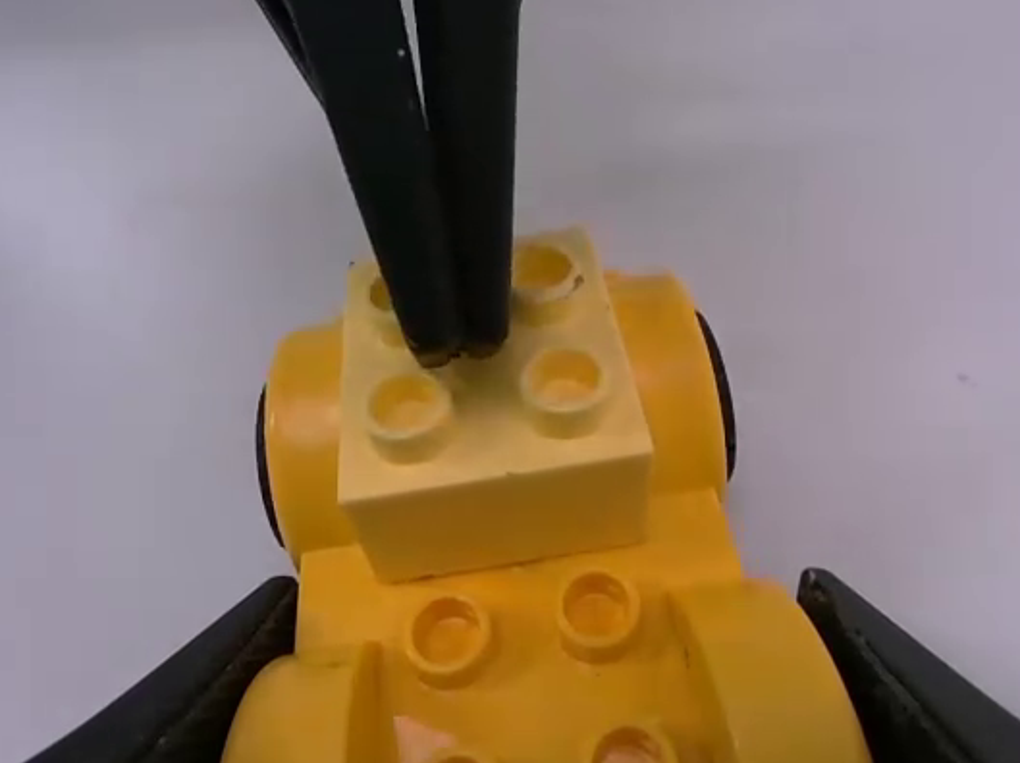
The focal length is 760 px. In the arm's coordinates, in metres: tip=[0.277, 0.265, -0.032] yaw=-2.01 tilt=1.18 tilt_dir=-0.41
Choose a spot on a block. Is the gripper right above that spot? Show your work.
Block: at (508, 457)
Where the gripper would land: (547, 617)
Offset right in the image ≈ -0.003 m
Offset up in the image ≈ 0.005 m
Image right, in the arm's axes = (cos(yaw), sin(yaw)) = (cos(-2.01), sin(-2.01)) = (-0.425, -0.905)
Image up, in the arm's axes = (-sin(yaw), cos(yaw)) = (0.905, -0.425)
Move = offset right × image right + offset up × image up = -0.003 × (-0.425, -0.905) + 0.005 × (0.905, -0.425) = (0.006, 0.001) m
New position = tip + move = (0.277, 0.265) + (0.006, 0.001) = (0.283, 0.266) m
Distance to move = √(0.006² + 0.001²) = 0.006 m
Lined up (within 0.02 m)? 0.006 < 0.02, so yes
